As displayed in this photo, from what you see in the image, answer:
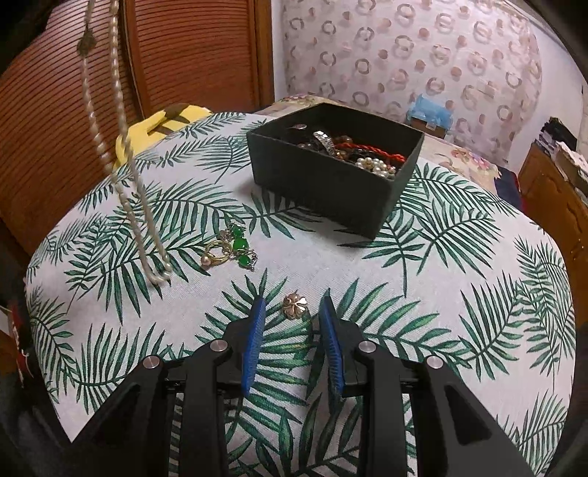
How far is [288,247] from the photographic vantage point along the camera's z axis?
0.166 metres

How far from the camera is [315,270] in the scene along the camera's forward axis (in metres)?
0.153

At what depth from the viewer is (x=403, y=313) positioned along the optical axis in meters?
0.130

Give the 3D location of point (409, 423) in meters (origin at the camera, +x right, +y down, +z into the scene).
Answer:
(0.066, 0.099, 0.085)

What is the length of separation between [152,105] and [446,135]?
6.731 ft

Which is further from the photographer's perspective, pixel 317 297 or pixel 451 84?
pixel 451 84

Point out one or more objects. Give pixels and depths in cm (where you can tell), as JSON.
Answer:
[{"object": "brown slatted door", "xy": [55, 109]}, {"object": "leaf-print cloth", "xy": [441, 293], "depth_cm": 13.6}, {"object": "black box", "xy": [330, 191], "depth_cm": 16.0}, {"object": "small gold flower brooch", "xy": [294, 305], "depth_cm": 13.4}, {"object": "necklace", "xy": [126, 154]}, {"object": "gold ring", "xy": [218, 261]}]

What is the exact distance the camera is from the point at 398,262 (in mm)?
155

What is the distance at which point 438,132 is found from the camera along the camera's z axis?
4.261 feet

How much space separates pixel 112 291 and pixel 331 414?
185 millimetres

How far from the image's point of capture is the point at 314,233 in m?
0.175

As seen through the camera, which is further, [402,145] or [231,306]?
[402,145]

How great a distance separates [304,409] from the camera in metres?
0.098

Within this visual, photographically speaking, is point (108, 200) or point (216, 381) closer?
point (216, 381)

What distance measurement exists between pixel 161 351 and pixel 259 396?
6.9 cm

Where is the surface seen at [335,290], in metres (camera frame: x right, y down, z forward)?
(0.028, 0.028, 0.144)

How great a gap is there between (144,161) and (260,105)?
1161mm

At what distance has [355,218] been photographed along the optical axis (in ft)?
0.534
